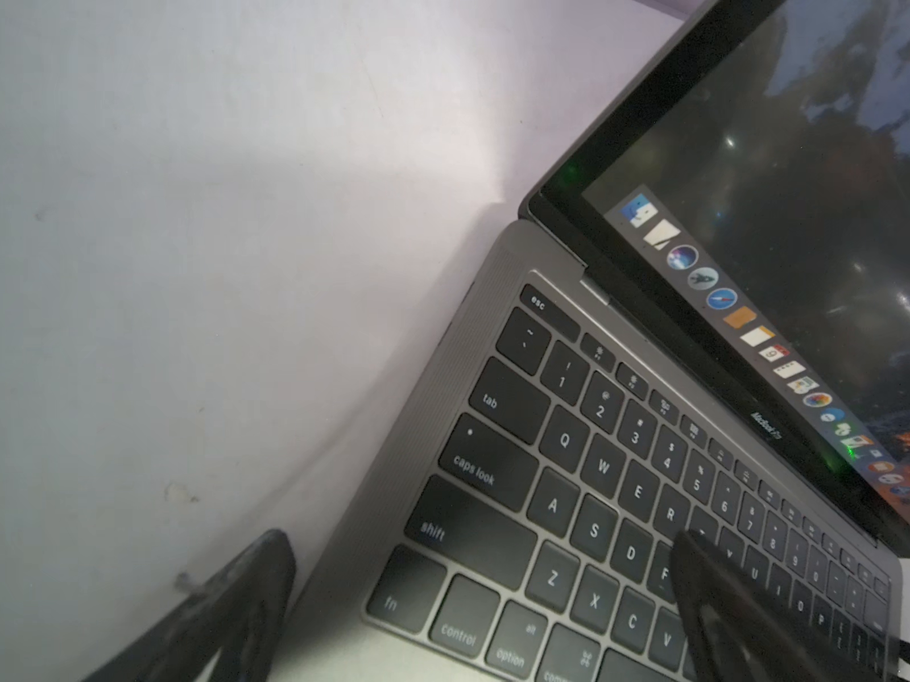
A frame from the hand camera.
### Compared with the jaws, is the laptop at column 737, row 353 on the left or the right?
Going by the photo, right.

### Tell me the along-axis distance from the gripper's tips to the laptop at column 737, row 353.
It's 7.3 cm.

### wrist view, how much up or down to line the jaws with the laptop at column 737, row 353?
Moving 1.2 cm up aligns it.

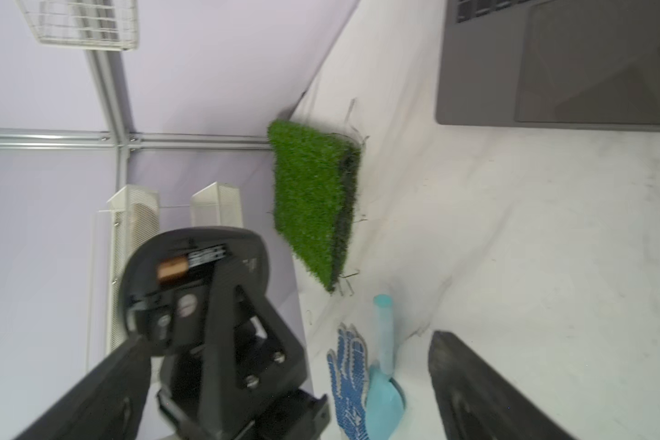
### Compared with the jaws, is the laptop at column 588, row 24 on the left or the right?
Going by the photo, right.

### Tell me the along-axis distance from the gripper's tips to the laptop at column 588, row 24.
It's 17.2 cm.

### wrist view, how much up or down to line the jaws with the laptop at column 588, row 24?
Moving 8.0 cm up aligns it.

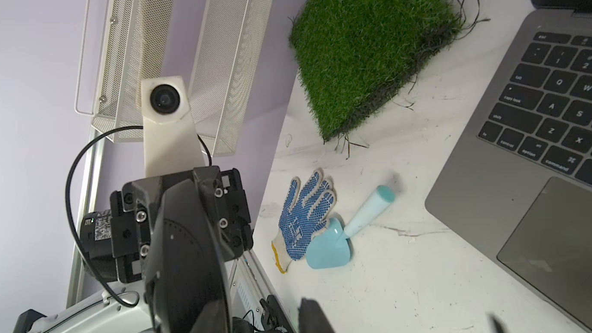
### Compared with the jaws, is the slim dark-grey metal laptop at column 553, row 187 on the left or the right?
Going by the photo, right.

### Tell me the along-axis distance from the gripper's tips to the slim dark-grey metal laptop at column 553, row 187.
It's 14.7 cm.

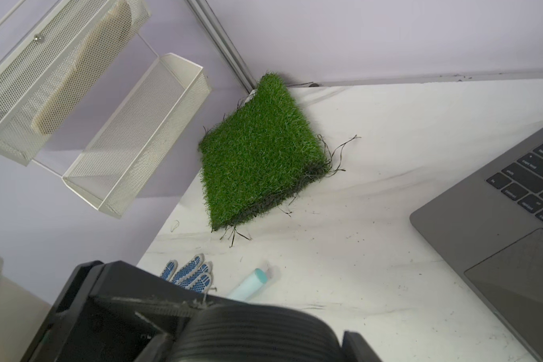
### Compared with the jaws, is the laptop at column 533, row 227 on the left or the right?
Going by the photo, right.

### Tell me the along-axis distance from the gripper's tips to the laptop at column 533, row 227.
It's 17.3 cm.

